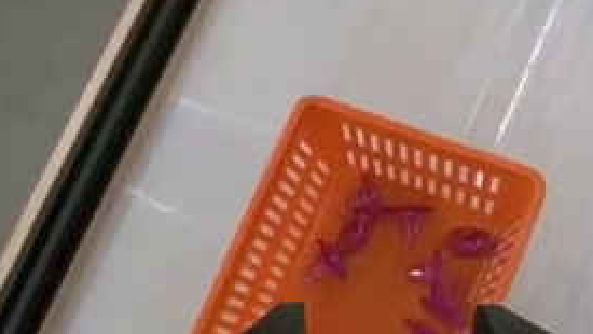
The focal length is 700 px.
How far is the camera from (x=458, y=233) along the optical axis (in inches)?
12.95

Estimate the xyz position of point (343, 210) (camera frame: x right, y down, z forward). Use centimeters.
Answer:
(2.4, 2.2, 34.9)

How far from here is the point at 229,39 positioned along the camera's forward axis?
0.40m

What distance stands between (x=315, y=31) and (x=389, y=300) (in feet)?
0.50

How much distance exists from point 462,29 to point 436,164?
9.6 centimetres

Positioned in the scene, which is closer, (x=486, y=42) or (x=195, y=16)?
(x=486, y=42)

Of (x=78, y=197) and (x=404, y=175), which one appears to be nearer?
(x=404, y=175)

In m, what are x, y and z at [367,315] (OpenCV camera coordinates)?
(0.034, 0.072, 0.331)

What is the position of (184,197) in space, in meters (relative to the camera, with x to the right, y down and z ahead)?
(-0.060, 0.017, 0.378)

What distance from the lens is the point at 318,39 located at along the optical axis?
387mm

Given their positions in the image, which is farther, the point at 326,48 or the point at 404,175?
the point at 326,48

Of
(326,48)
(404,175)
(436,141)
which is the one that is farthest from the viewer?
(326,48)

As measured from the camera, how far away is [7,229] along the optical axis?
1388 mm

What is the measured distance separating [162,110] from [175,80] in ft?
0.06

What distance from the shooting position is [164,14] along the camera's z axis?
399mm

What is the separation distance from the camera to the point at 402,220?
0.34m

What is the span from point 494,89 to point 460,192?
0.07 m

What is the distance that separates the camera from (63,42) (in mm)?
1491

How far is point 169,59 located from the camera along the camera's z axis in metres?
0.41

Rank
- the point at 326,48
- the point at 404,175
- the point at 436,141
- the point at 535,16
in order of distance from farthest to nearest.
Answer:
1. the point at 326,48
2. the point at 535,16
3. the point at 404,175
4. the point at 436,141

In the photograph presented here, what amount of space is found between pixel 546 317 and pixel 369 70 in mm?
155

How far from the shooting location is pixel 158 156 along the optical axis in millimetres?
389

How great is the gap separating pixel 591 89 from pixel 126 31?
0.25 meters
